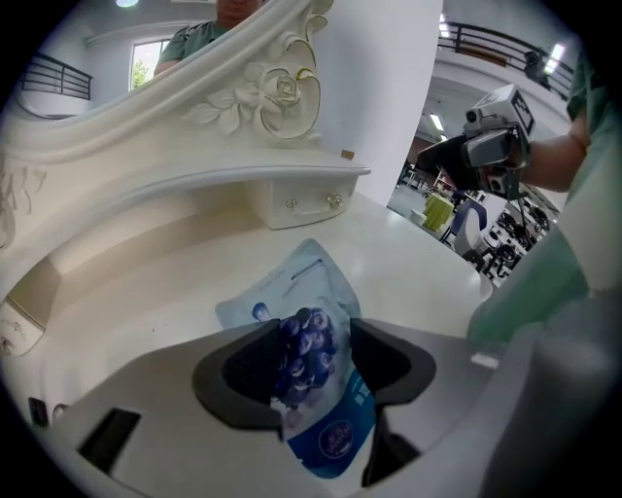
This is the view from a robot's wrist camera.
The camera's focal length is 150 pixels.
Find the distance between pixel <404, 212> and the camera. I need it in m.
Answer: approximately 2.770 m
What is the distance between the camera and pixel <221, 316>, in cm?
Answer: approximately 10.3 cm
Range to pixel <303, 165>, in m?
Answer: approximately 0.146 m
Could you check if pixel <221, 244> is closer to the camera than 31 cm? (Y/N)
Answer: Y
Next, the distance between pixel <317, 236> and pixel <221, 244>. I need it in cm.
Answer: approximately 12.6 cm
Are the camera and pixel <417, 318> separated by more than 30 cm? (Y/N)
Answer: N
